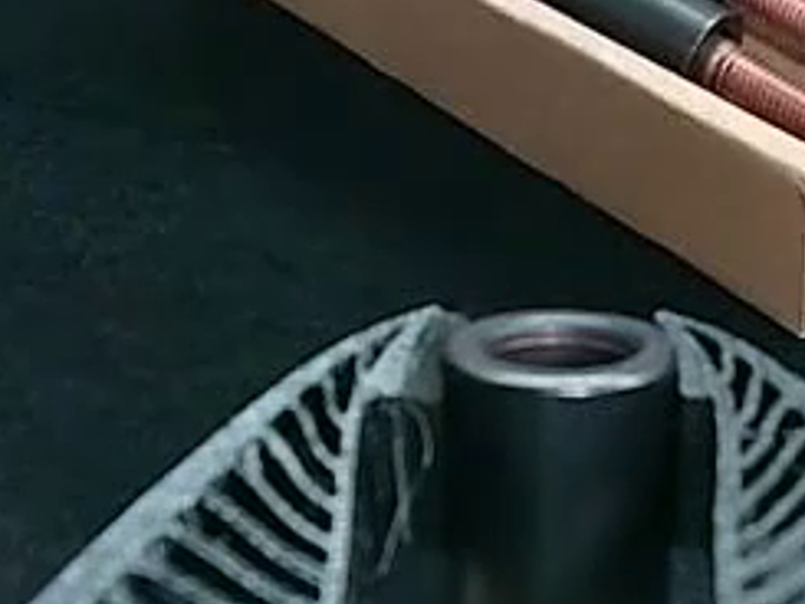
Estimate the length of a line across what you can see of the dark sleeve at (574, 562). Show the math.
Actual span: about 1.7 cm
Opposite edges: (458, 562), (671, 562)
Span in the image = 671 - 458 = 213 px
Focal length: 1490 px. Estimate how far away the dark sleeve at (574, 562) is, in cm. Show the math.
Depth = focal length * actual span / span in the image = 1490 * 1.7 / 213 = 11.9 cm
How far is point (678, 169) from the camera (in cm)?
23.6
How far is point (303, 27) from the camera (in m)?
0.316
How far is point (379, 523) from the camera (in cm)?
10.8
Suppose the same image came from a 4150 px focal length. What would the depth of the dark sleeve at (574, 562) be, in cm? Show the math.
Depth = focal length * actual span / span in the image = 4150 * 1.7 / 213 = 33.1 cm
